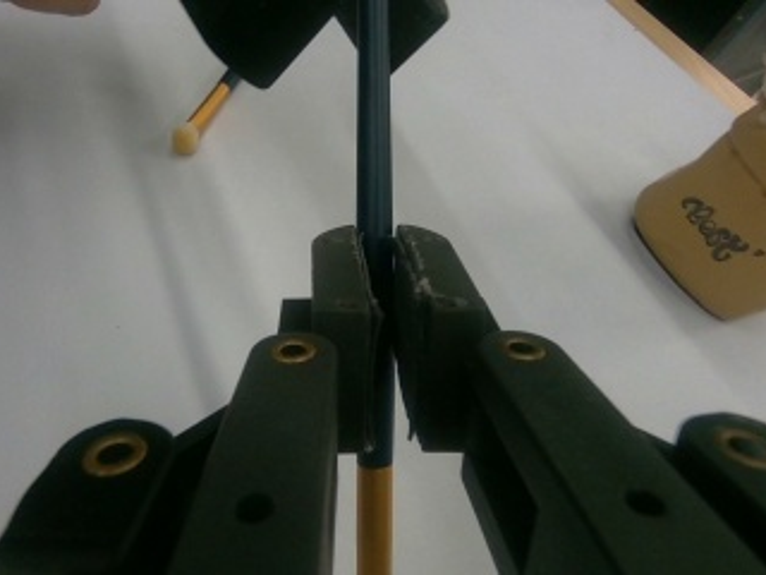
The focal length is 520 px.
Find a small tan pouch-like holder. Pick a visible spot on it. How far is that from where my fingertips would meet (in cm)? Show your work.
Where the fingertips would meet: at (380, 317), depth ≈ 11.2 cm
Small tan pouch-like holder: at (743, 214), depth ≈ 21.5 cm
Forward = object depth - fingertip depth = 21.5 - 11.2 = 10.3 cm
Right of the fingertips ≈ 16.0 cm
Down from the fingertips ≈ -3.7 cm
Total distance = sqrt(forward^2 + right^2 + down^2) = sqrt(10.3^2 + 16.0^2 + (-3.7)^2) = 19.4 cm
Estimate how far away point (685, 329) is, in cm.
23.6
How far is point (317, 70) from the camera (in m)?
0.28
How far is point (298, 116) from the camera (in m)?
0.26
